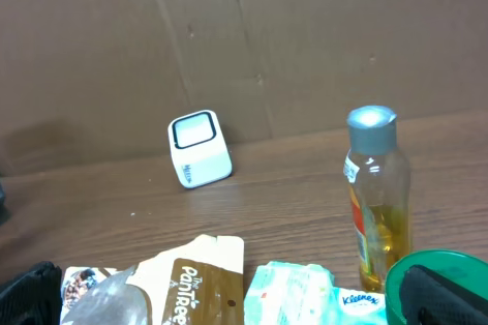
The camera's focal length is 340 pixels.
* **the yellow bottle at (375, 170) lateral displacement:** right: 91mm
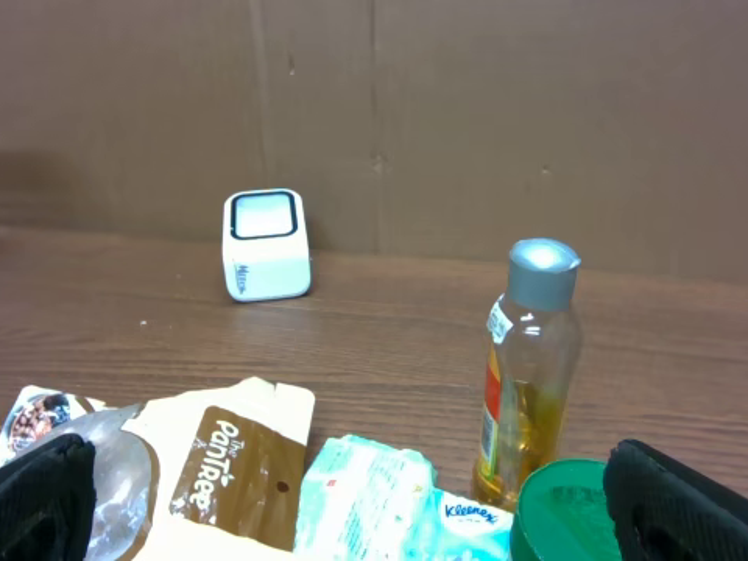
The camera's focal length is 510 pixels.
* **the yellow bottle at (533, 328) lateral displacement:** right: 79mm
